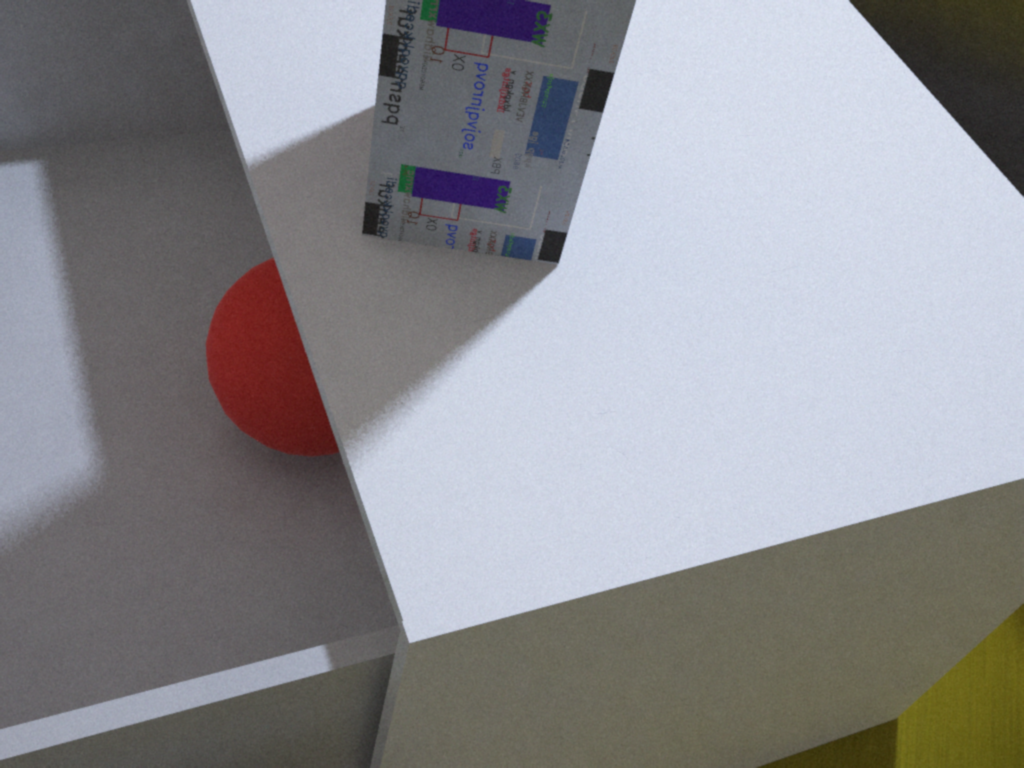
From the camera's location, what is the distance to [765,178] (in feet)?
1.434

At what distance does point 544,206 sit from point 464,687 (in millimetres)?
153

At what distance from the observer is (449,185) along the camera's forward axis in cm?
35.9

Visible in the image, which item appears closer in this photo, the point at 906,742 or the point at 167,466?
the point at 167,466

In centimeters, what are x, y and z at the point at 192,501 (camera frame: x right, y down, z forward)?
(-12.6, 4.6, 44.4)

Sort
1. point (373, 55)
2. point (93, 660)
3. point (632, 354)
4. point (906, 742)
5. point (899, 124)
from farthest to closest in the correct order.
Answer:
point (906, 742), point (899, 124), point (373, 55), point (93, 660), point (632, 354)

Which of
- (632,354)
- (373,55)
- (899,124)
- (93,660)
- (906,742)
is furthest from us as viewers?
(906,742)

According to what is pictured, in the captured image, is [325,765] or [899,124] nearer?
[325,765]

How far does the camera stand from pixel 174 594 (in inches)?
16.46

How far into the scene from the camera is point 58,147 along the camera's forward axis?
0.554 meters

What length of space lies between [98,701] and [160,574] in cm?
5.2

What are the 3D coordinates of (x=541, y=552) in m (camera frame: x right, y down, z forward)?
(0.008, 0.047, 0.313)

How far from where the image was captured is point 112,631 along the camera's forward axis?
0.405 metres

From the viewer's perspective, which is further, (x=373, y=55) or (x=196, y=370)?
(x=196, y=370)

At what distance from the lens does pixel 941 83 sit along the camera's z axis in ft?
3.203

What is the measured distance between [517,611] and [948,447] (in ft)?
0.524

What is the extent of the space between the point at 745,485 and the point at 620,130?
0.545ft

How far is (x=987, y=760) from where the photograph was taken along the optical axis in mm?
585

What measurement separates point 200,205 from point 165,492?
0.166 m

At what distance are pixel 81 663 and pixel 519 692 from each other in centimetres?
16.1

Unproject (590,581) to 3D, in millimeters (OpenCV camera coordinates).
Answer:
(22, 54, 309)

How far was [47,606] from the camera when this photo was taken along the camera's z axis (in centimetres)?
40.6

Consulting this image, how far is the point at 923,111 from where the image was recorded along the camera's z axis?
0.486 m
